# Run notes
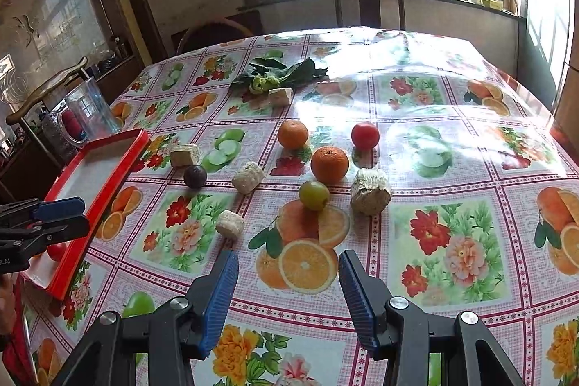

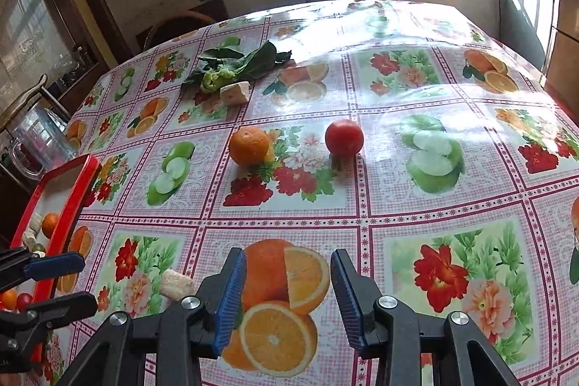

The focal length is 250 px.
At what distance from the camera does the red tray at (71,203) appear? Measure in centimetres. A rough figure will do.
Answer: 24 centimeters
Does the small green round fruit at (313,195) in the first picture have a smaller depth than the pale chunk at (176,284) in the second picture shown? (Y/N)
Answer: N
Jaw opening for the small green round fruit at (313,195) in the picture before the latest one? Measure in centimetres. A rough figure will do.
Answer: 3 centimeters
